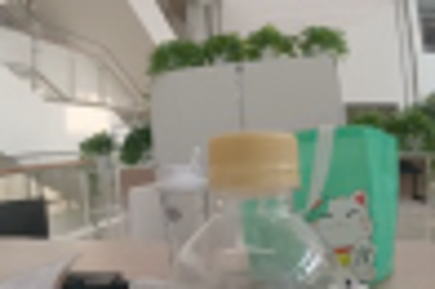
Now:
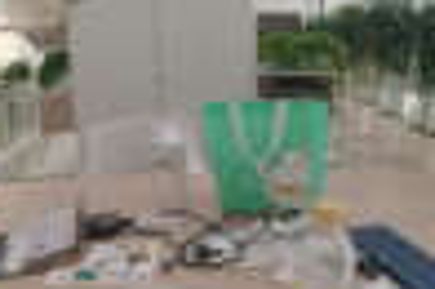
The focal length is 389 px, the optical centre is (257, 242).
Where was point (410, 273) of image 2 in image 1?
out of view
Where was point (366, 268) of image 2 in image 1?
out of view
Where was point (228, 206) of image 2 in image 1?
hidden
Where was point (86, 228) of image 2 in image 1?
[66, 285]
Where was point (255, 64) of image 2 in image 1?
hidden
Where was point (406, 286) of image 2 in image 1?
out of view
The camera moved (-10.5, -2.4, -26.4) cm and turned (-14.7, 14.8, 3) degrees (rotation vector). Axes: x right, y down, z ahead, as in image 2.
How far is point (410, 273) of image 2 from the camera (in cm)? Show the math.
Match in image 1: out of view, so can't triangulate
Depth: about 64.5 cm
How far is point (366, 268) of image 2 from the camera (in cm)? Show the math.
Match in image 1: out of view, so can't triangulate
Depth: about 67.2 cm
